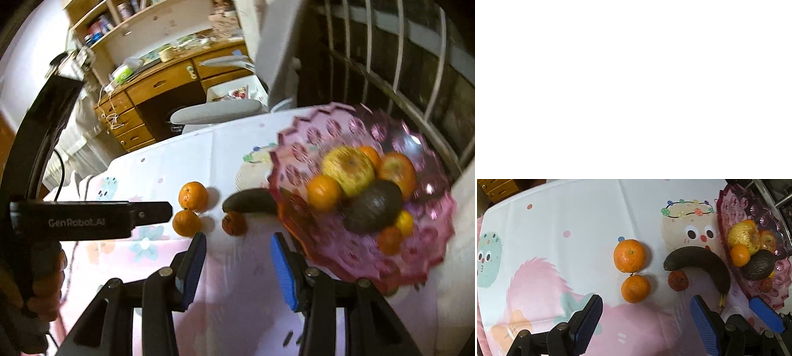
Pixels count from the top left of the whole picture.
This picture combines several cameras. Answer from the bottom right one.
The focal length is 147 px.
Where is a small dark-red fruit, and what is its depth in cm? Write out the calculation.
Position in the image: (678, 280)
Endpoints: (675, 270), (681, 291)
Size in the image = sqrt((681 - 675)**2 + (291 - 270)**2) = 22 px
Actual size ~ 3.2 cm
Depth = focal length * actual size / size in the image = 147 * 3.2 / 22 = 21.4 cm
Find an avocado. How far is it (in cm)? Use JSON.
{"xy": [761, 265], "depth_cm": 20.7}
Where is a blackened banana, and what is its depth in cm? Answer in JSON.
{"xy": [700, 263], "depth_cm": 22.2}
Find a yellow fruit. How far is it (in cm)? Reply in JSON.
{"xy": [743, 237], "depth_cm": 21.7}
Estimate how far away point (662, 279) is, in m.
0.22
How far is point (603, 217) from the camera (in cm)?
23.0
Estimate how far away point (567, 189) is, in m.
0.23
